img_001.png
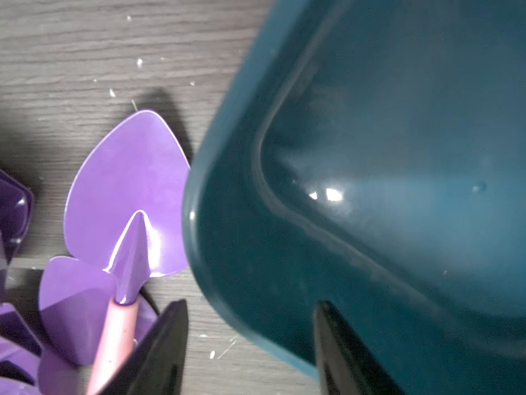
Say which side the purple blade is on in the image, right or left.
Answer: left
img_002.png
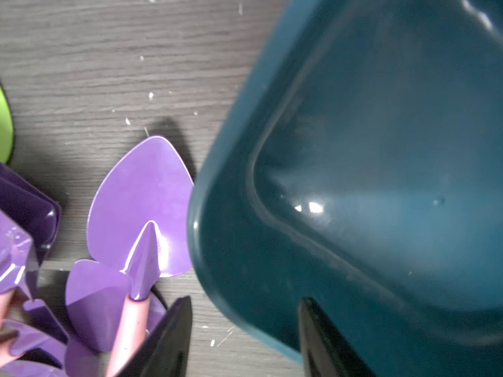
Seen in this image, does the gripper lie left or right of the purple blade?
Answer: right
